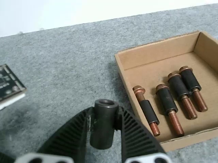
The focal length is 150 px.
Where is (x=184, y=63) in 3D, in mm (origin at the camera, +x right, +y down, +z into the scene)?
(120, -30, 261)

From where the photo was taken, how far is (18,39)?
41.5cm

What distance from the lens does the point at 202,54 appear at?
25.9cm

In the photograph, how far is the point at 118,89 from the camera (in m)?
0.244

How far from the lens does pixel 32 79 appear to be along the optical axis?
0.289 meters

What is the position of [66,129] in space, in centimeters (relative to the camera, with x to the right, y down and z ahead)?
(-2.8, 2.9, 9.3)

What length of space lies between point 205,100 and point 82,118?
0.177 metres

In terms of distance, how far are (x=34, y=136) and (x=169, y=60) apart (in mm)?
242

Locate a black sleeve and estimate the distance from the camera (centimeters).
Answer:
(103, 133), 12.0 centimeters

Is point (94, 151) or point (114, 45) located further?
point (114, 45)

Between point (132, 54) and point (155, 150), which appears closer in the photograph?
point (155, 150)

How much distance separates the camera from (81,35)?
38.2cm

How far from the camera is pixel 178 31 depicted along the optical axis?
33.5 centimetres

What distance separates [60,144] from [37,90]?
0.212 metres

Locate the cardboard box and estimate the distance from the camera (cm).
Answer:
[153, 54], 26.2 cm

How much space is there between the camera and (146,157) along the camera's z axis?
75 mm

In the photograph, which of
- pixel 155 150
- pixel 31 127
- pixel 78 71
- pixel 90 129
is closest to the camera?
pixel 155 150

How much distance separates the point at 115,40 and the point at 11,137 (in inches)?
10.24

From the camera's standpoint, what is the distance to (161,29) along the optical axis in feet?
1.146
